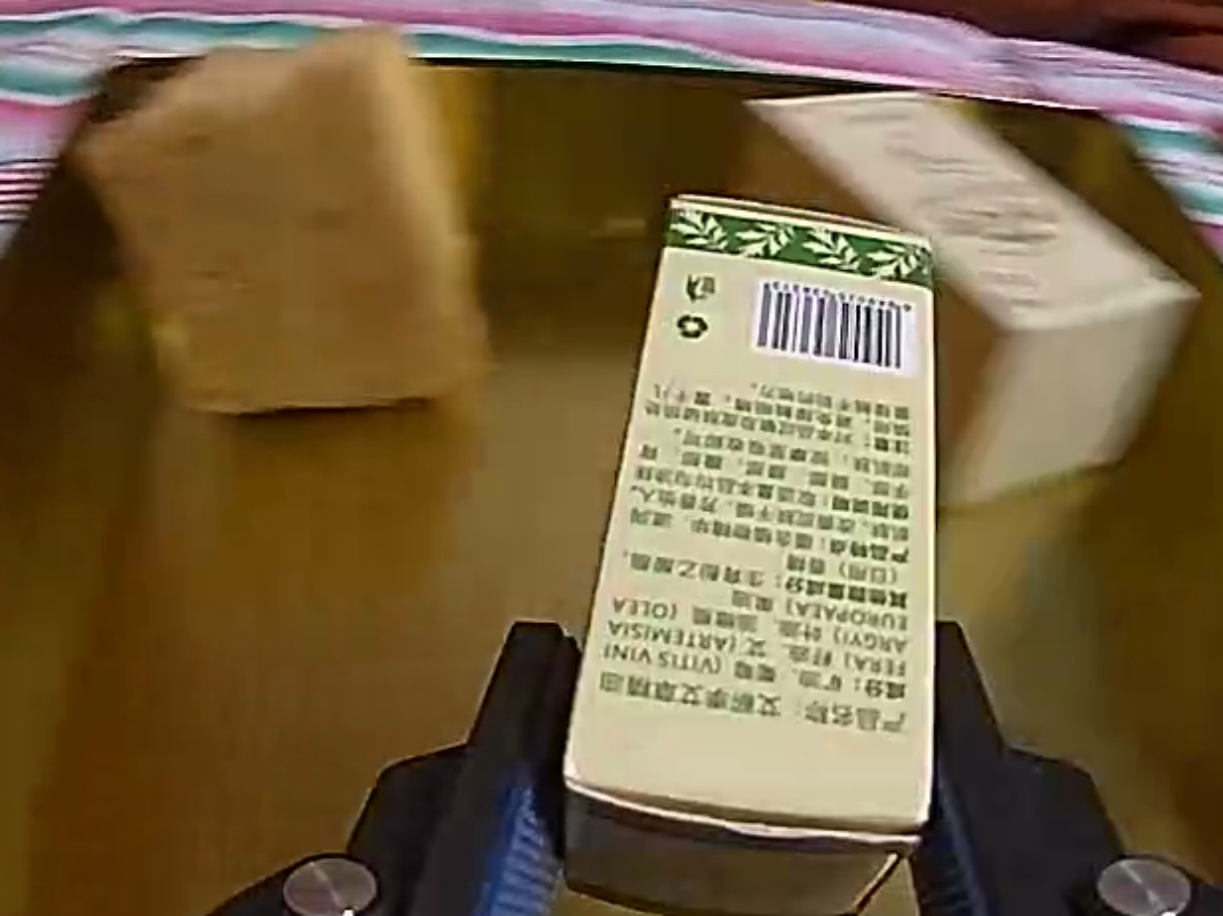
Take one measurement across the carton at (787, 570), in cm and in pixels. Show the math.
Real size ≈ 2.9 cm
Edges: (605, 540), (930, 595)
Apparent size = sqrt((930 - 605)^2 + (595 - 540)^2) = 330 px
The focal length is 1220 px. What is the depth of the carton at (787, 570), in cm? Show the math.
Distance = focal length * real size / apparent size = 1220 * 2.9 / 330 = 10.7 cm
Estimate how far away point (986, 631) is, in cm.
23.8
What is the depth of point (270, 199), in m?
0.218
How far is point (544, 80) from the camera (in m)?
0.298
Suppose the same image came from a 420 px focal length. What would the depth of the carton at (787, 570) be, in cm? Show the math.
Distance = focal length * real size / apparent size = 420 * 2.9 / 330 = 3.7 cm
